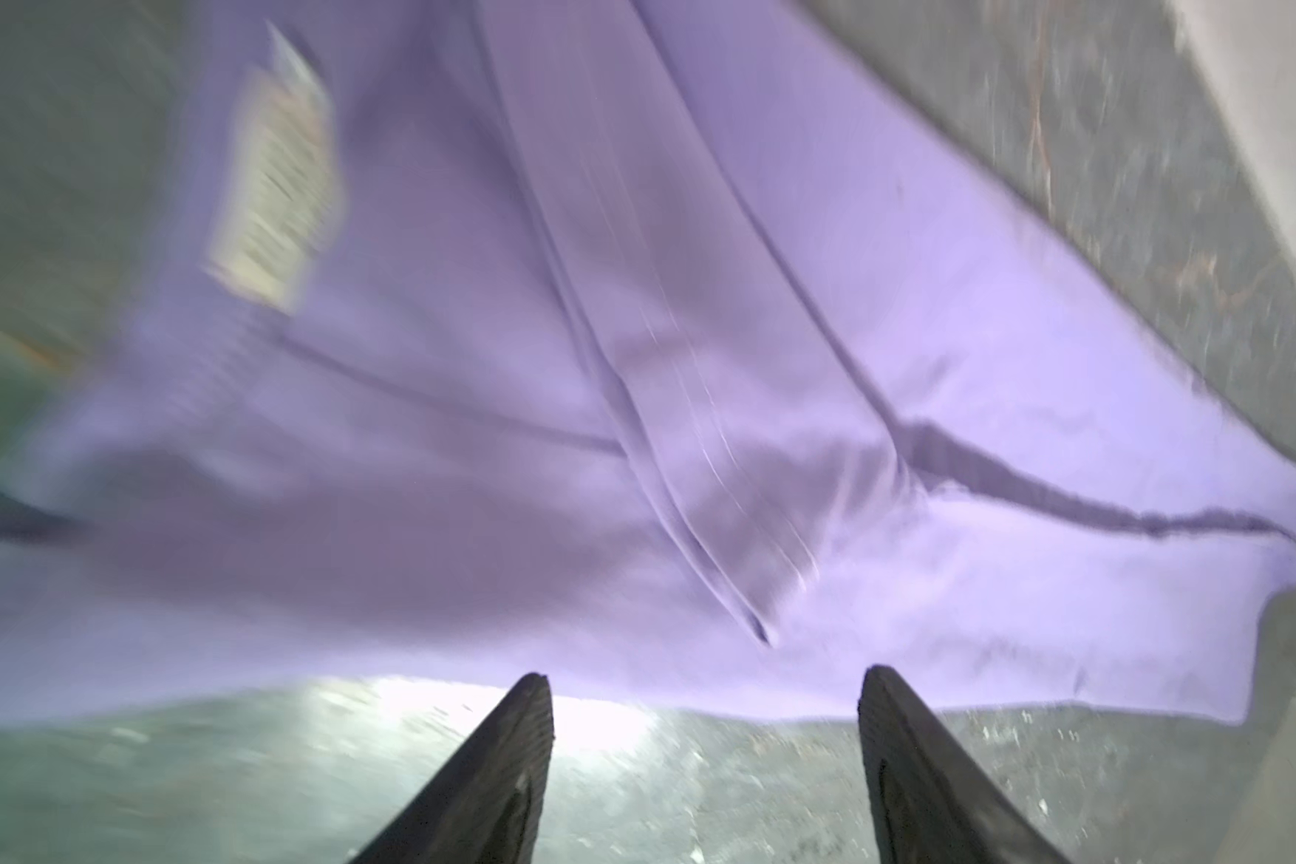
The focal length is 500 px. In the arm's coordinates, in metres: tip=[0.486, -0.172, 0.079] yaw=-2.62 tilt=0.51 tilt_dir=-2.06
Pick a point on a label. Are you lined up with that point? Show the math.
Label: at (283, 205)
Spot straight below the gripper: (613, 561)
Error right in the image: about -0.067 m
Error up in the image: about 0.090 m
Image right, in the arm's axes = (cos(yaw), sin(yaw)) = (cos(-2.62), sin(-2.62)) = (-0.867, -0.498)
Image up, in the arm's axes = (-sin(yaw), cos(yaw)) = (0.498, -0.867)
Move = error right * image right + error up * image up = -0.067 * (-0.867, -0.498) + 0.090 * (0.498, -0.867) = (0.103, -0.045) m
Goal = tip + move = (0.486, -0.172) + (0.103, -0.045) = (0.589, -0.217) m
Length of the move = sqrt(0.103^2 + (-0.045)^2) = 0.112 m
Lined up (within 0.02 m)? 0.112 >= 0.02, so no
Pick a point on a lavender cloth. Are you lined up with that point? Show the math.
Lavender cloth: at (938, 497)
Spot straight below the gripper: (613, 561)
Error right in the image: about 0.124 m
Error up in the image: about 0.006 m
Image right, in the arm's axes = (cos(yaw), sin(yaw)) = (cos(-2.62), sin(-2.62)) = (-0.867, -0.498)
Image up, in the arm's axes = (-sin(yaw), cos(yaw)) = (0.498, -0.867)
Move = error right * image right + error up * image up = 0.124 * (-0.867, -0.498) + 0.006 * (0.498, -0.867) = (-0.105, -0.067) m
Goal = tip + move = (0.486, -0.172) + (-0.105, -0.067) = (0.381, -0.239) m
Length of the move = sqrt((-0.105)^2 + (-0.067)^2) = 0.125 m
Lined up (within 0.02 m)? 0.125 >= 0.02, so no
